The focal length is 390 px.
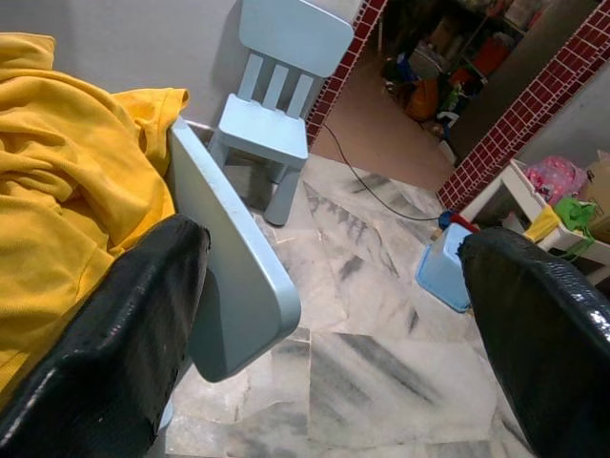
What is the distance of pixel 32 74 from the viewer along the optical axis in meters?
0.34

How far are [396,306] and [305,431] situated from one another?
545 millimetres

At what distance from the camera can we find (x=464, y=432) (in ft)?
3.63

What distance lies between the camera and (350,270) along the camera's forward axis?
1.34m

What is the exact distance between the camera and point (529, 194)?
61.68 inches

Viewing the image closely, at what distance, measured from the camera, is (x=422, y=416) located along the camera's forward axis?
3.560ft

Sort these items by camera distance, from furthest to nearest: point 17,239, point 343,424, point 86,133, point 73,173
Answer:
point 343,424 > point 86,133 > point 73,173 > point 17,239

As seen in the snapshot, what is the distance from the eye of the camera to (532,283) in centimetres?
7.2

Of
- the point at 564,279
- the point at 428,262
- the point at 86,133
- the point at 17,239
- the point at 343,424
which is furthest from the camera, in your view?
the point at 428,262

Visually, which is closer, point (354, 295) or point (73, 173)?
point (73, 173)

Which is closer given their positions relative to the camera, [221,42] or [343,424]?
[343,424]

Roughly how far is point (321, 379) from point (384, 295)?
1.357 ft

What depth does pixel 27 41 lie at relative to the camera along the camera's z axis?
0.34 meters

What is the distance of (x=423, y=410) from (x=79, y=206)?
1.09 meters

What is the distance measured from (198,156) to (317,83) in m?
0.99

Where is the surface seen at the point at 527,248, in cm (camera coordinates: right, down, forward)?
(4.6, 0.5, 8.1)

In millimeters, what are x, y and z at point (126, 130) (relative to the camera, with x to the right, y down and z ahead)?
(-183, -97, 398)

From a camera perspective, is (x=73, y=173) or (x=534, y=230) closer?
(x=73, y=173)

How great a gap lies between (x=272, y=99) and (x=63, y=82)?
102.2 centimetres

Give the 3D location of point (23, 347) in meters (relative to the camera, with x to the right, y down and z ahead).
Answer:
(-0.187, 0.082, 0.259)

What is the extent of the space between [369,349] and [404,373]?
0.13 metres

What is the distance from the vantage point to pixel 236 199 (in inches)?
16.62

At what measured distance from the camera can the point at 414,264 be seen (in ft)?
4.97
